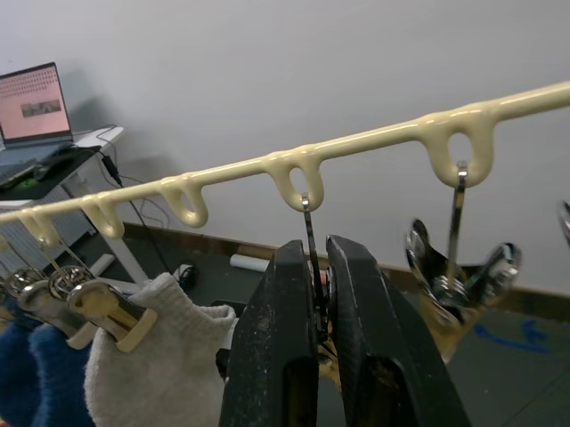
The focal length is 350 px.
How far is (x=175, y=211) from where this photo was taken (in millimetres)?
126

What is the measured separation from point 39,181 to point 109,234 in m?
0.948

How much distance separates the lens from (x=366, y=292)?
0.071m

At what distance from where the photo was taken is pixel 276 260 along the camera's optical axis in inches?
3.29

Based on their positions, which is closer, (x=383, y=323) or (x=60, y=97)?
(x=383, y=323)

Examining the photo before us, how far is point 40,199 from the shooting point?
844 millimetres

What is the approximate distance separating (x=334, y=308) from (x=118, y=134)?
1061 mm

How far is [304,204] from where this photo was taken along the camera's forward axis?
0.372ft

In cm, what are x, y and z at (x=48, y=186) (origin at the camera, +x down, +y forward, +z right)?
(-6.0, 87.3, -59.9)

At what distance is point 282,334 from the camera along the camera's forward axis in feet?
0.205

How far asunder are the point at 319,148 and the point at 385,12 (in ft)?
2.342

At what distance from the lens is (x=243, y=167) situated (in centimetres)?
11.8

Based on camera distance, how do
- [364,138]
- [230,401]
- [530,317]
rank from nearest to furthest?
[230,401] < [364,138] < [530,317]

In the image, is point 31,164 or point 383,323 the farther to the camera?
point 31,164

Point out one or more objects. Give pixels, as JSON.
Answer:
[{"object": "metal clip", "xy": [311, 236]}]

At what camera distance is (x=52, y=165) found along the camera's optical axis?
913mm

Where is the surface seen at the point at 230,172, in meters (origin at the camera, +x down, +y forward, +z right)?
(-0.013, 0.118, -0.019)

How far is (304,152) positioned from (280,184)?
0.013m
